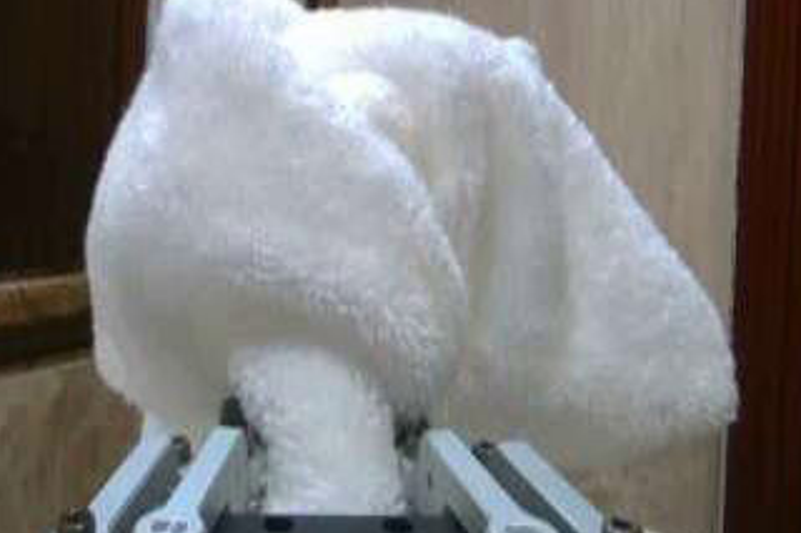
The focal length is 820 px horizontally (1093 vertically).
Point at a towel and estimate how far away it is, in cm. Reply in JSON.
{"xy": [359, 226], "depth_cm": 20.2}
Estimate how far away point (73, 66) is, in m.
1.350
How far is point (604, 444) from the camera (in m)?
0.236
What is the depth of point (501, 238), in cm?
23.4
